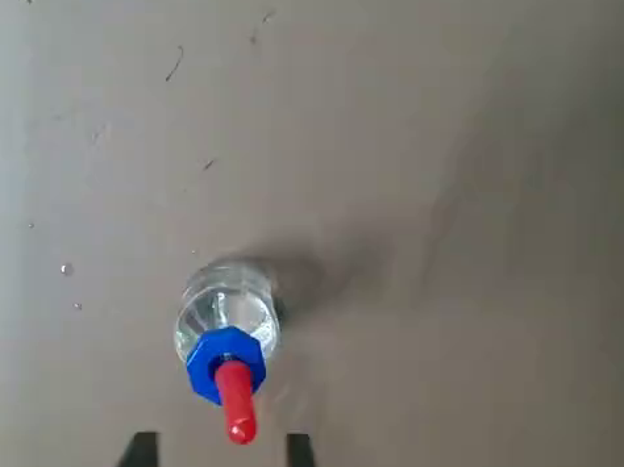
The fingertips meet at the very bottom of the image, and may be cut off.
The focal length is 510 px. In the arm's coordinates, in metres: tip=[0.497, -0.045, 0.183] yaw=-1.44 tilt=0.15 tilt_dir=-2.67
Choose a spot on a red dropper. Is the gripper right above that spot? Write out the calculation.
Red dropper: at (233, 375)
Spot straight below the gripper: (224, 364)
Gap right in the picture ~ 0.004 m
Gap up in the picture ~ -0.003 m
Picture right, in the arm's axes = (cos(yaw), sin(yaw)) = (cos(-1.44), sin(-1.44)) = (0.130, -0.991)
Picture up, in the arm's axes = (-sin(yaw), cos(yaw)) = (0.991, 0.130)
Move = gap right * picture right + gap up * picture up = 0.004 * (0.130, -0.991) + (-0.003) * (0.991, 0.130) = (-0.002, -0.004) m
Goal = tip + move = (0.497, -0.045) + (-0.002, -0.004) = (0.495, -0.049) m
Length of the move = sqrt((-0.002)**2 + (-0.004)**2) = 0.004 m
Lined up (within 0.02 m)? 0.004 < 0.02, so yes
